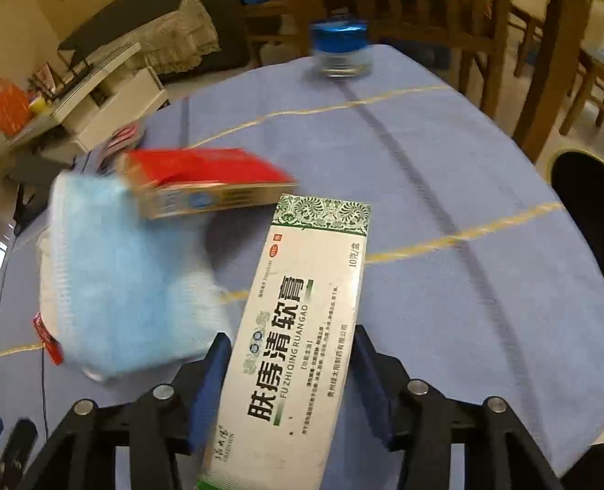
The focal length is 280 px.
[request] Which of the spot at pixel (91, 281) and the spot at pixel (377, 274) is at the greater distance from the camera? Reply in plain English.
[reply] That's the spot at pixel (377, 274).
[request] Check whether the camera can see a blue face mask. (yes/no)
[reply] Yes.
